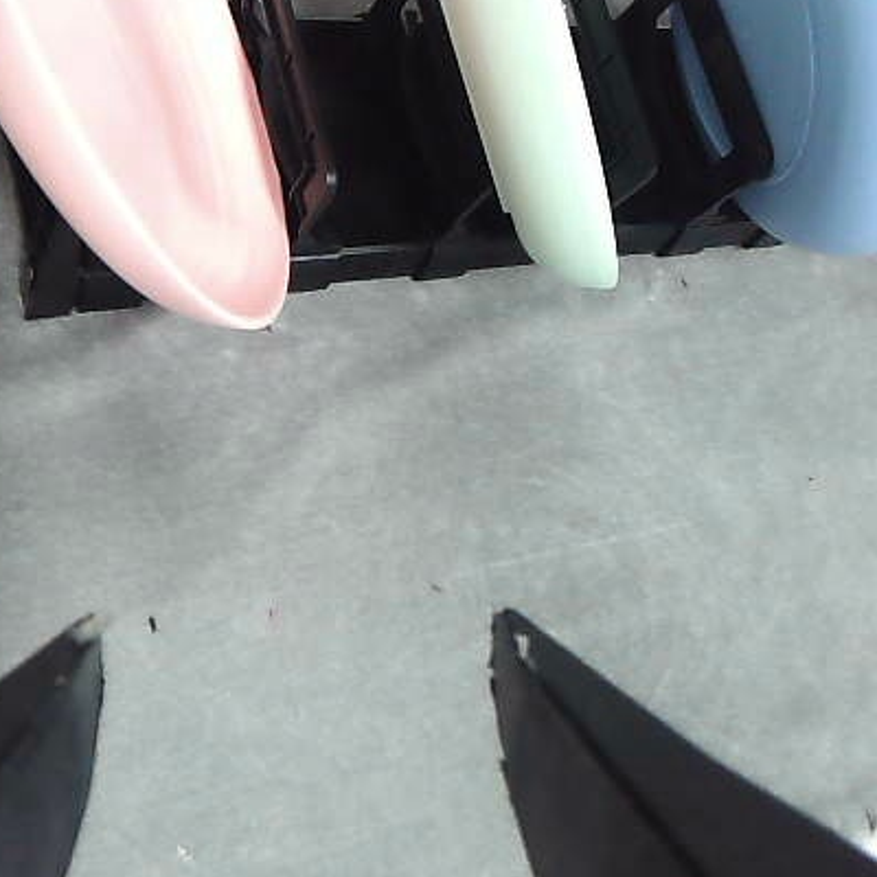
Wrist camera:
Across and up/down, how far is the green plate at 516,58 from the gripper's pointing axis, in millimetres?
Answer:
59 millimetres right and 65 millimetres up
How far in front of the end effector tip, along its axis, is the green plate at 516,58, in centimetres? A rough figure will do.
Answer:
19 centimetres
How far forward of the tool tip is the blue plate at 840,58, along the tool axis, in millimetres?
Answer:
269 millimetres
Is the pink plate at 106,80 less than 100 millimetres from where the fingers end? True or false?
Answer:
false
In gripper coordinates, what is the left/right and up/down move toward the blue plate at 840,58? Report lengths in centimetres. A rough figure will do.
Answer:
19 centimetres right and 6 centimetres up
